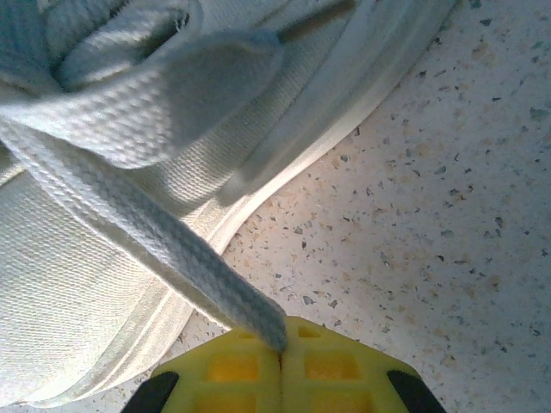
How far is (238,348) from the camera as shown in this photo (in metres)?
0.073

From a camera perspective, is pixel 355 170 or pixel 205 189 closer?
pixel 205 189

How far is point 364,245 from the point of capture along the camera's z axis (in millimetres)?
119

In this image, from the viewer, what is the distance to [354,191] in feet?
0.394

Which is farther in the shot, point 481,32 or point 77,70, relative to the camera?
point 481,32

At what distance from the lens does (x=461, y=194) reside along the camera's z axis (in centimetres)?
10.7

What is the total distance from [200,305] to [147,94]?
54 millimetres

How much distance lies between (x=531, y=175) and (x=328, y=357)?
0.270ft

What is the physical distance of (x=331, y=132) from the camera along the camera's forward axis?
0.113 metres

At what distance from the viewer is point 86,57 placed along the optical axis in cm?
7.1

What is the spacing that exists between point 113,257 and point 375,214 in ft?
0.275

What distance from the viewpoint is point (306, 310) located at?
0.422 ft

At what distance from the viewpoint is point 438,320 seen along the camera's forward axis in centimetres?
11.1

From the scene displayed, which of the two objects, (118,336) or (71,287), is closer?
(71,287)

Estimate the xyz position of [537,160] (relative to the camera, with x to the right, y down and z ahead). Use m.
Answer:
(0.077, -0.015, 0.099)

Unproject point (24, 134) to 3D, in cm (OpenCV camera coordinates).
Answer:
(-5.1, -1.5, 6.7)

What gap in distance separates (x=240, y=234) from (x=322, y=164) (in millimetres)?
44
